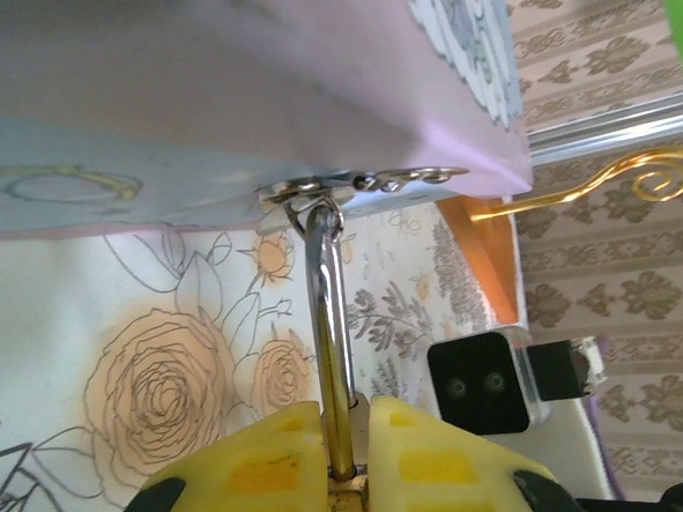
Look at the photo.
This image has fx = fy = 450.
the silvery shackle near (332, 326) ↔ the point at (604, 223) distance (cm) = 71.7
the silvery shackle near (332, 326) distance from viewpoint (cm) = 7.4
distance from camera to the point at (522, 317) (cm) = 60.4
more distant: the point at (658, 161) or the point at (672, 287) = point at (672, 287)
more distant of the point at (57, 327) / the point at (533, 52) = point at (533, 52)
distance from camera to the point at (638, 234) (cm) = 64.3
